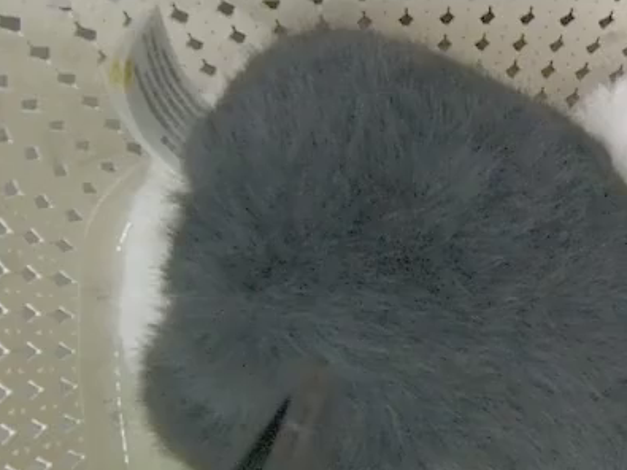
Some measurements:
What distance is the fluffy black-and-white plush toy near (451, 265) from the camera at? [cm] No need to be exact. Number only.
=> 17
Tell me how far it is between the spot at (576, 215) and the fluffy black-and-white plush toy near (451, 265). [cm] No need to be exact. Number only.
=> 3
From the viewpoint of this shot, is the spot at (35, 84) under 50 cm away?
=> yes
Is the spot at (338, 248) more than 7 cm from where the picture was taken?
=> yes
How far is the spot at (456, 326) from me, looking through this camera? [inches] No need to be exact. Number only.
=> 7
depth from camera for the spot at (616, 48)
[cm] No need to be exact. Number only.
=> 24
